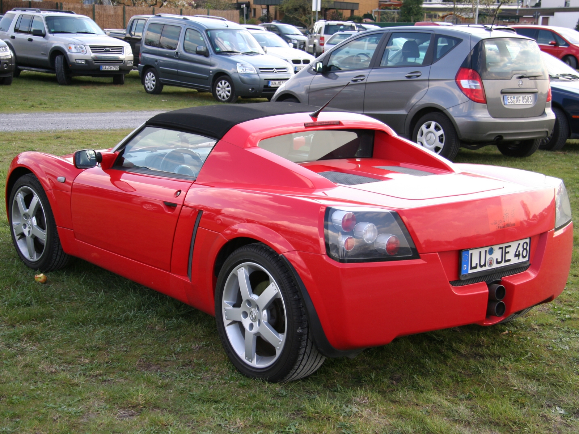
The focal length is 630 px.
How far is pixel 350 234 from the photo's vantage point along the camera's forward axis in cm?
271

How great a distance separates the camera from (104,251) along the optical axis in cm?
405

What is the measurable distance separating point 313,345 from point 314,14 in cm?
5921

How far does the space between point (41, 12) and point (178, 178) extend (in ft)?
58.4

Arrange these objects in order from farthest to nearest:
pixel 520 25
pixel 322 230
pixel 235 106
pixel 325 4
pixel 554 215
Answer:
pixel 325 4 → pixel 520 25 → pixel 235 106 → pixel 554 215 → pixel 322 230

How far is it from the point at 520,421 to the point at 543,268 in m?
0.84

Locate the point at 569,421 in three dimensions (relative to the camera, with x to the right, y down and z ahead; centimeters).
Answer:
(122, 89, 275)

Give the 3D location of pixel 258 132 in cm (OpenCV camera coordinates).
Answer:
(-17, -46, 348)

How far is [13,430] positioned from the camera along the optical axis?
8.68ft

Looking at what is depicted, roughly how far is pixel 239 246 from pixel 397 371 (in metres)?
1.03

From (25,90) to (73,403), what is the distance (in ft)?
52.8

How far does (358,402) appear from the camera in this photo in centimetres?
290

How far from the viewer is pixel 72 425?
270cm

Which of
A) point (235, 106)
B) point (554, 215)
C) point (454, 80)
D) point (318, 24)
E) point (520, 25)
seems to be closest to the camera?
point (554, 215)

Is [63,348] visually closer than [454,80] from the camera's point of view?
Yes

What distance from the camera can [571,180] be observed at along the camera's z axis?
26.0 ft

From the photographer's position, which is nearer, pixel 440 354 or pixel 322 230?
pixel 322 230

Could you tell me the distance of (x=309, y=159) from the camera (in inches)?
152

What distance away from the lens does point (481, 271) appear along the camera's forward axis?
298cm

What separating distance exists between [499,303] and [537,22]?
56457 millimetres

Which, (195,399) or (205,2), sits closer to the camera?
(195,399)

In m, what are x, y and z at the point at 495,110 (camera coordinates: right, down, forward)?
(2.67, -1.38, 8.23)

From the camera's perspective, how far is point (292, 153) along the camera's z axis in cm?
372
